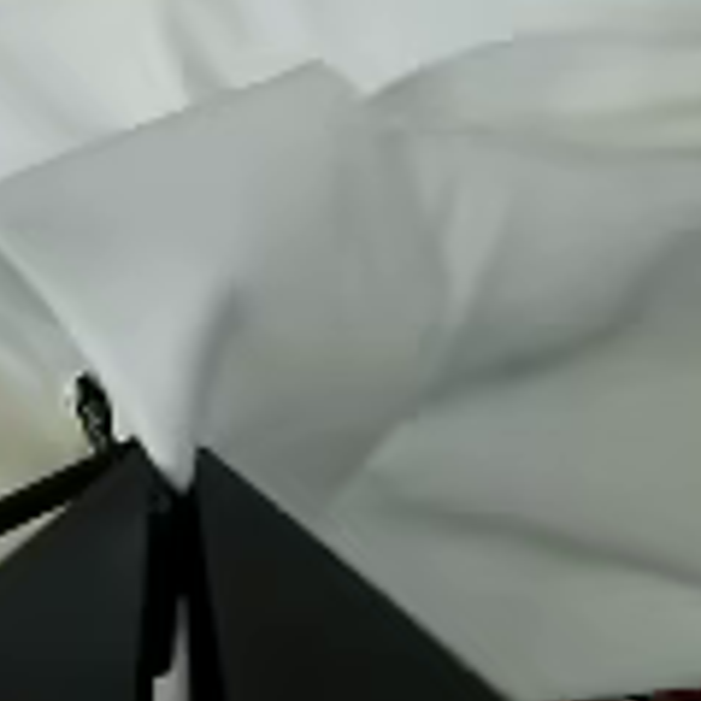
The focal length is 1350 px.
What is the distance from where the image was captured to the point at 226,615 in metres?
0.144

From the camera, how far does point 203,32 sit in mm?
373

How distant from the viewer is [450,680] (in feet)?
0.427

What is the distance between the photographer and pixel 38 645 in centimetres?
13.4
